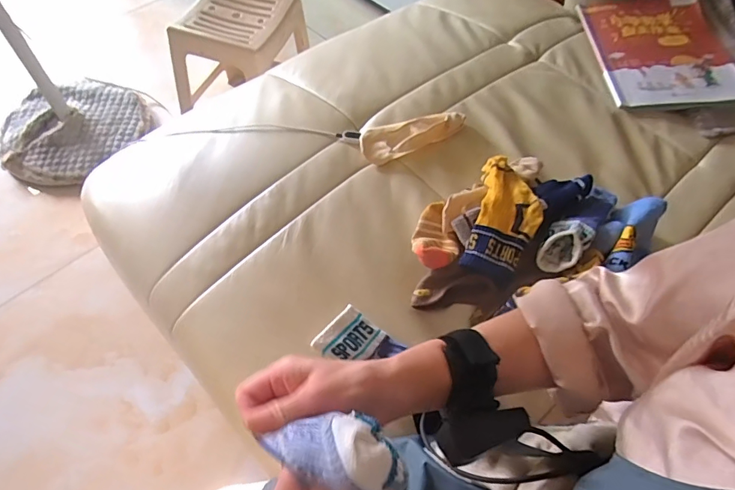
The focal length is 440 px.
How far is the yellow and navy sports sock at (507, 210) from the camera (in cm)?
54.3
